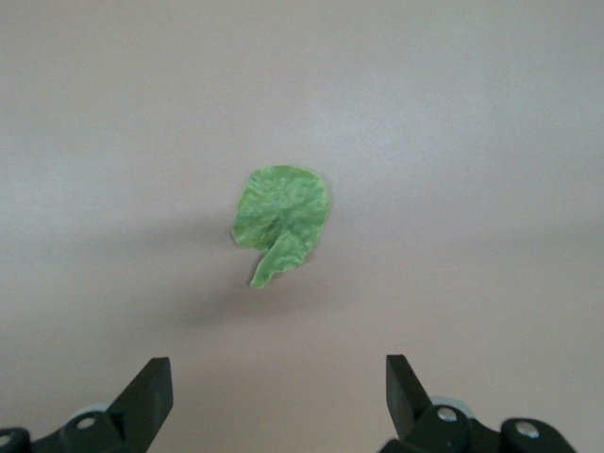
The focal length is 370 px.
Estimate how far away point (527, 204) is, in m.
0.415
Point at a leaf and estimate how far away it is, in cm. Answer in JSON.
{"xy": [284, 202], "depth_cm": 42.0}
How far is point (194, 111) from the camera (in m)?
0.410
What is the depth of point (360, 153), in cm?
41.2
